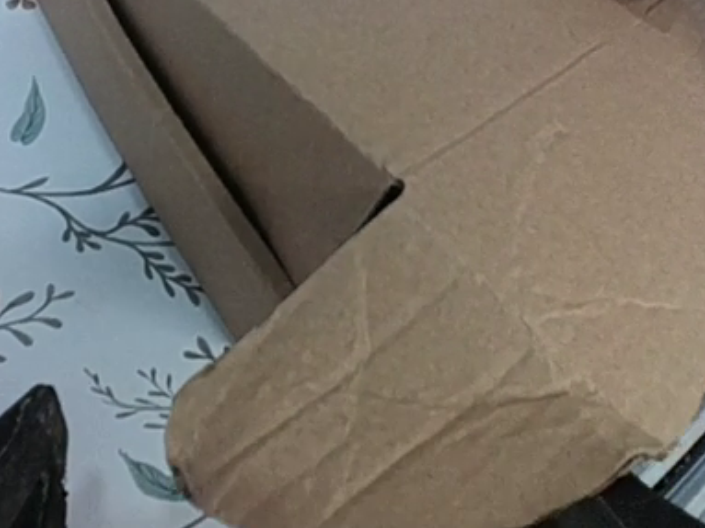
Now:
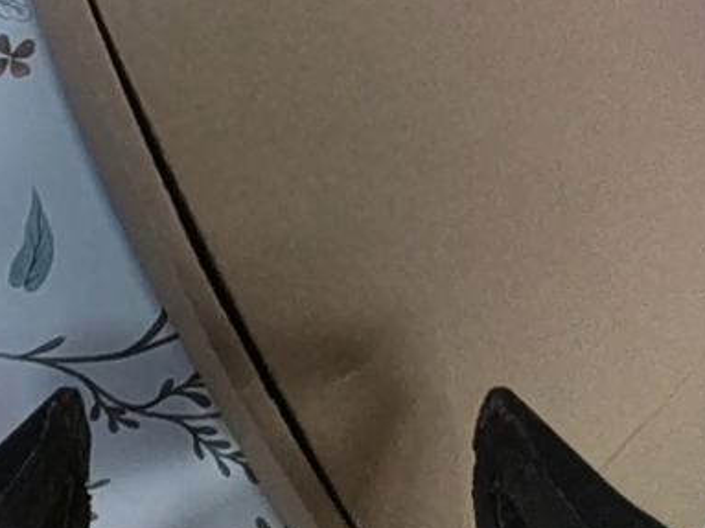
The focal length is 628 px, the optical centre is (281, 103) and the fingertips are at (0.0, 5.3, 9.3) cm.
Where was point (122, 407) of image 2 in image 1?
[88, 232]
